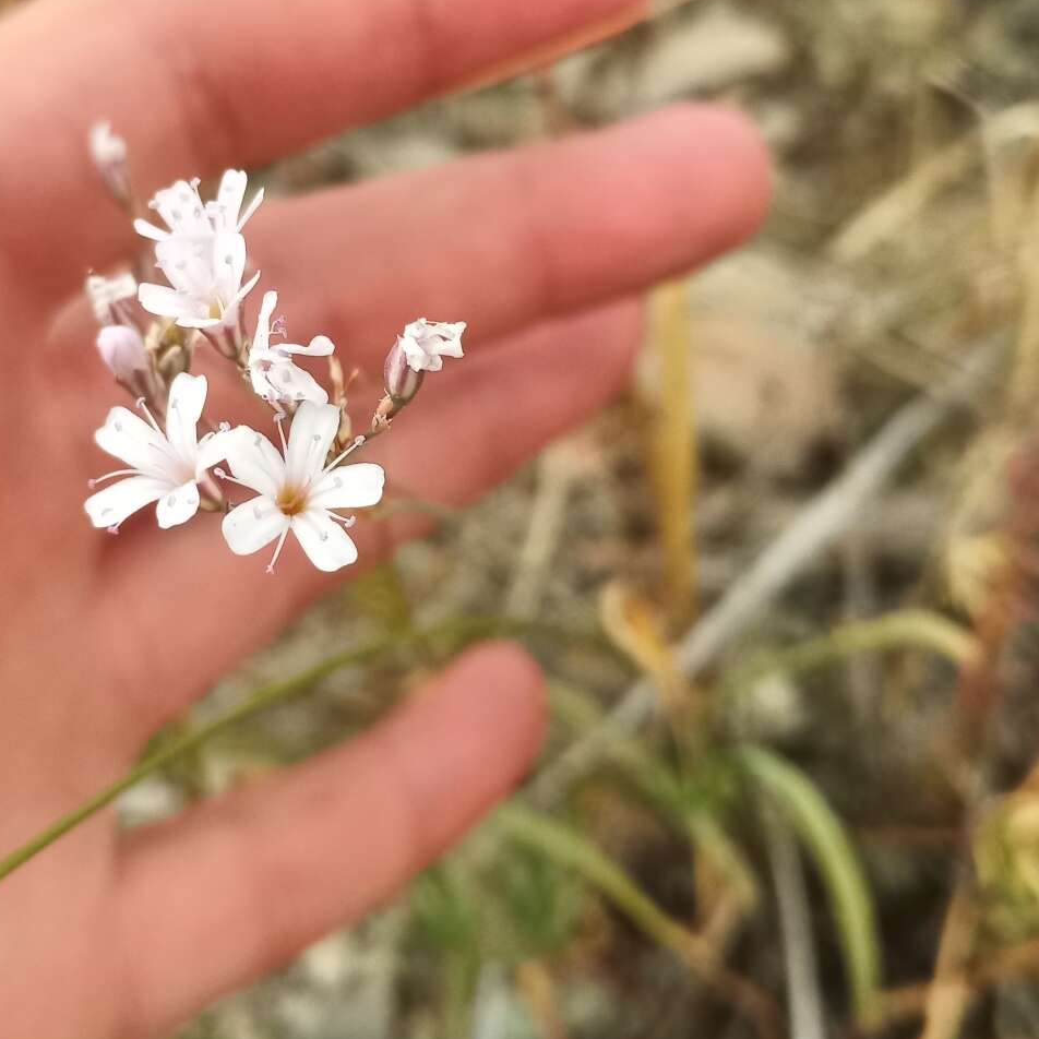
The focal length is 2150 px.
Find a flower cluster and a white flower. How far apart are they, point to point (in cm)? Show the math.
Flower cluster: pixel (260, 357), depth ≈ 18.1 cm
White flower: pixel (297, 489), depth ≈ 19.4 cm
Difference across the image ≈ 1.2 cm
Depth difference = 19.4 - 18.1 = 1.3 cm
Total distance = sqrt(difference across the image^2 + depth difference^2) = sqrt(1.2^2 + 1.3^2) = 1.8 cm
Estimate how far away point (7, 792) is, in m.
0.290
